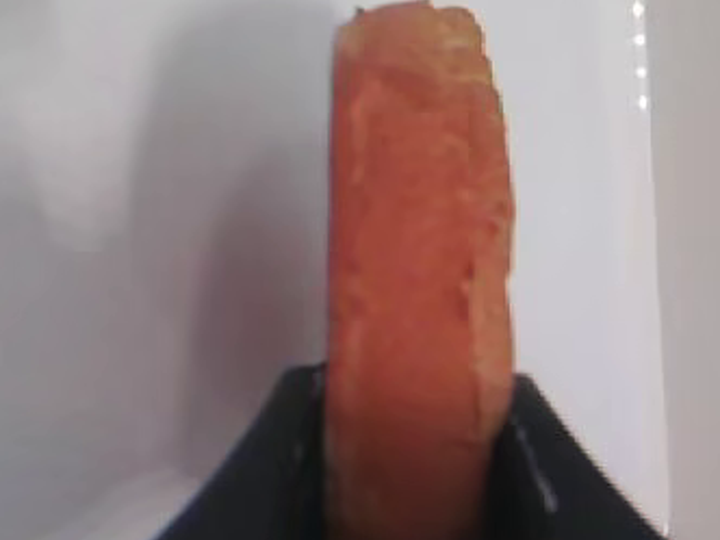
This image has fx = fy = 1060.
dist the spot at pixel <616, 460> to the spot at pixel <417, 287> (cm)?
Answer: The distance is about 17.6 cm.
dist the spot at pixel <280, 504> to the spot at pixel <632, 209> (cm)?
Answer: The distance is about 17.2 cm.
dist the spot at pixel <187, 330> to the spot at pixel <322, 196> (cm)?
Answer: The distance is about 3.4 cm.
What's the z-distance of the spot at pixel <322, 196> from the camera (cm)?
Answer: Depth: 19.4 cm.
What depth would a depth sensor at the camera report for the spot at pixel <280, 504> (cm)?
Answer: 9.0 cm, roughly.
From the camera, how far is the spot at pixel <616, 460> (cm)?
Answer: That's 25.7 cm.
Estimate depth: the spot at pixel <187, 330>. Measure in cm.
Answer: Roughly 18.4 cm from the viewpoint.
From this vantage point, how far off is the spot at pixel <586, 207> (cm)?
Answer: It's roughly 23.5 cm from the lens.
